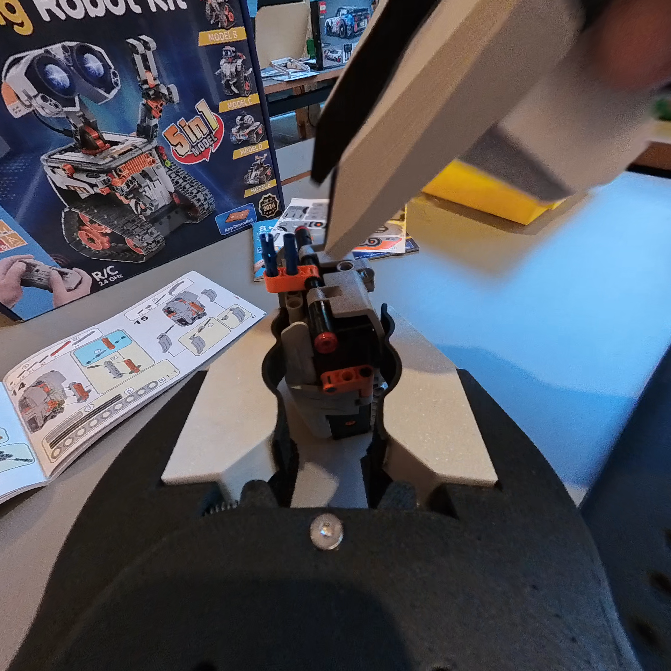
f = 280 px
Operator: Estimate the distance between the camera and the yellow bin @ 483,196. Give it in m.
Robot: 0.347 m.
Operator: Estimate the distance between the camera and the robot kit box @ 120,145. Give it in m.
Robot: 0.253 m.
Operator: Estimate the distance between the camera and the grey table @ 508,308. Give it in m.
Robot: 0.249 m.
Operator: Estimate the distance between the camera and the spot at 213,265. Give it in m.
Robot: 0.329 m.
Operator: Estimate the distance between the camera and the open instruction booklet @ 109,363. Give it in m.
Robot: 0.233 m.
